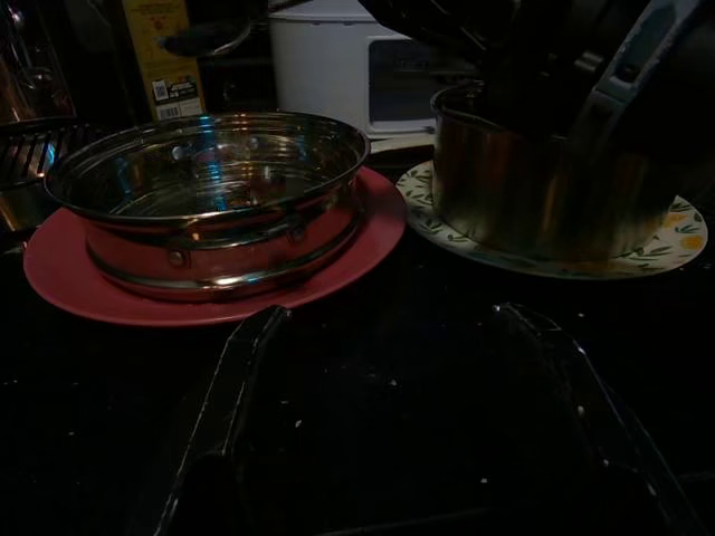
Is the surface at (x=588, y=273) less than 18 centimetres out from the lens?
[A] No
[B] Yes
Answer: A
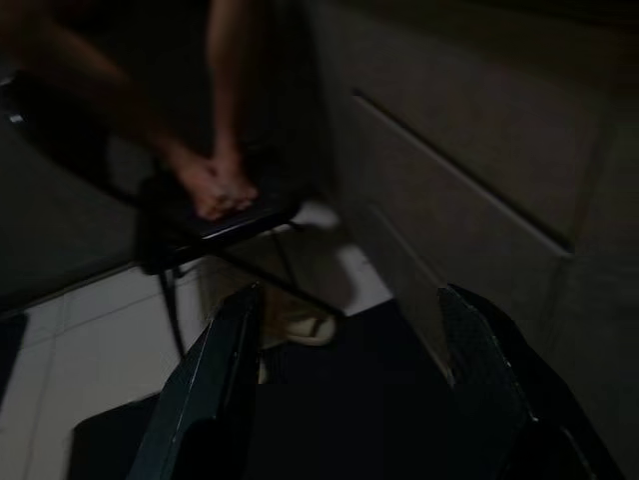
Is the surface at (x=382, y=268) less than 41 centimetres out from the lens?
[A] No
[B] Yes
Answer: A
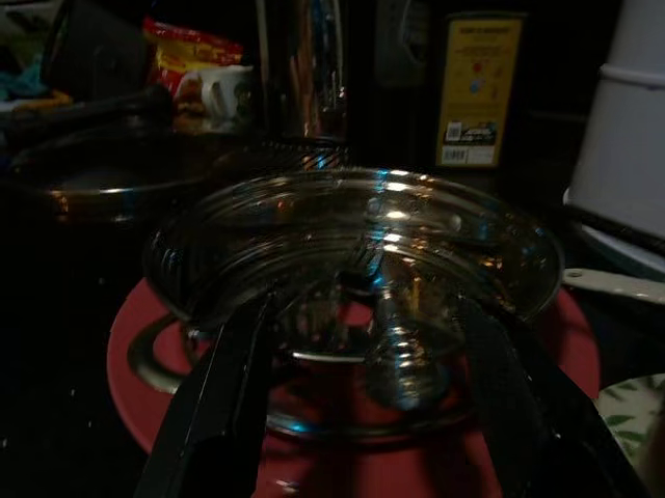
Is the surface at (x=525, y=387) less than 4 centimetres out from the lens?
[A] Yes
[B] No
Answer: B
